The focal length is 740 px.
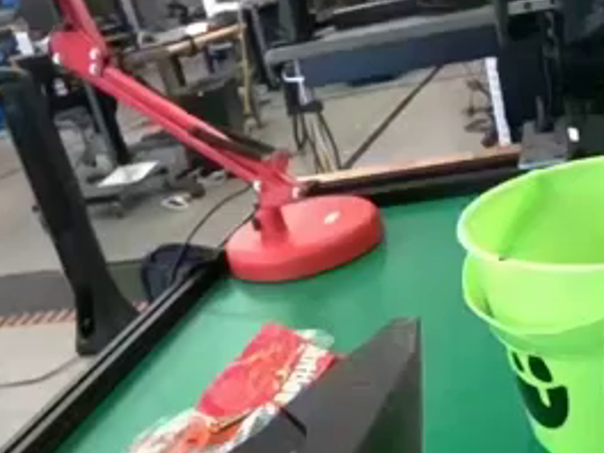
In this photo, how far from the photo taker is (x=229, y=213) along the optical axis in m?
3.980

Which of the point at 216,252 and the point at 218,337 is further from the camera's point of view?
the point at 216,252

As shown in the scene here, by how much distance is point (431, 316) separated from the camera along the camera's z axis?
520mm

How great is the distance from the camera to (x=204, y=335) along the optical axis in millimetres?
601

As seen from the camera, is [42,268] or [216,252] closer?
[216,252]

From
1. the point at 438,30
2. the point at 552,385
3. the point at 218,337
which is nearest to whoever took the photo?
the point at 552,385

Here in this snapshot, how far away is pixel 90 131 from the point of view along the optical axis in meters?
5.364

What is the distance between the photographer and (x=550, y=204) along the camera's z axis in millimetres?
396

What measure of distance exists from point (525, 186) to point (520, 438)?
0.134m

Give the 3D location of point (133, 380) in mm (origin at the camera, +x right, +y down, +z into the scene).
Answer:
(-115, 110, 561)

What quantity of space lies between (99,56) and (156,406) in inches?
13.46

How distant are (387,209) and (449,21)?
1.392ft

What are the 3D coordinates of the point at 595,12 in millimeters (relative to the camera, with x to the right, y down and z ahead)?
(208, -153, 497)

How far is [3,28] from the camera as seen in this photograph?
5.505 metres

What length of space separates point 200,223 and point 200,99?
137.7 centimetres

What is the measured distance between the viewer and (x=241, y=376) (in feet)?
1.529

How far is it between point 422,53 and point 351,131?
12.610 feet

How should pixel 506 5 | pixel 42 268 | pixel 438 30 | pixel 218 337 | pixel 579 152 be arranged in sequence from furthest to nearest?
pixel 42 268 > pixel 438 30 > pixel 579 152 > pixel 218 337 > pixel 506 5

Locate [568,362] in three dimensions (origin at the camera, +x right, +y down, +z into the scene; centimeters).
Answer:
(11.2, 5.7, 29.7)

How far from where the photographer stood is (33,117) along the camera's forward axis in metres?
2.608

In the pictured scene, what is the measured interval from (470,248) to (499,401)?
0.125 metres

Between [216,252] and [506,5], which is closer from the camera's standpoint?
[506,5]

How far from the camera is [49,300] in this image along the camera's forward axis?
3.500 metres
